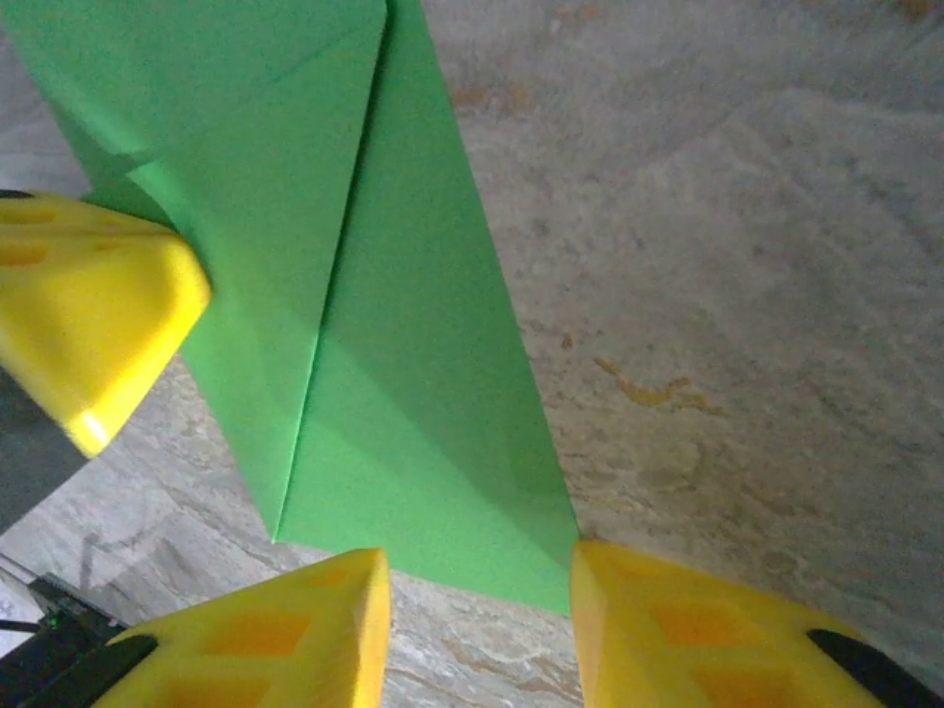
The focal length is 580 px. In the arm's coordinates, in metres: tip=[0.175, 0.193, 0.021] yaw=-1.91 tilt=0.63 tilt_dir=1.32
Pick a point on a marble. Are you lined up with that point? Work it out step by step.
Marble: pixel (710, 176)
Going straight down, the gripper lands at: (513, 534)
Error right in the picture ≈ 0.023 m
Error up in the picture ≈ 0.063 m
Picture right, in the arm's axes = (cos(yaw), sin(yaw)) = (cos(-1.91), sin(-1.91)) = (-0.333, -0.943)
Picture up, in the arm's axes = (-sin(yaw), cos(yaw)) = (0.943, -0.333)
Move = error right × picture right + error up × picture up = 0.023 × (-0.333, -0.943) + 0.063 × (0.943, -0.333) = (0.052, -0.043) m
New position = tip + move = (0.175, 0.193) + (0.052, -0.043) = (0.227, 0.150) m
Distance to move = √(0.052² + (-0.043)²) = 0.067 m
Lined up (within 0.02 m)? 0.067 ≥ 0.02, so no
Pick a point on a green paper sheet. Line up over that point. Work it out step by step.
Green paper sheet: pixel (286, 133)
Going straight down, the gripper lands at: (513, 534)
Error right in the picture ≈ -0.040 m
Error up in the picture ≈ 0.064 m
Picture right, in the arm's axes = (cos(yaw), sin(yaw)) = (cos(-1.91), sin(-1.91)) = (-0.333, -0.943)
Picture up, in the arm's axes = (-sin(yaw), cos(yaw)) = (0.943, -0.333)
Move = error right × picture right + error up × picture up = -0.040 × (-0.333, -0.943) + 0.064 × (0.943, -0.333) = (0.074, 0.016) m
New position = tip + move = (0.175, 0.193) + (0.074, 0.016) = (0.249, 0.209) m
Distance to move = √(0.074² + 0.016²) = 0.076 m
Already lined up (within 0.02 m)? 0.076 ≥ 0.02, so no
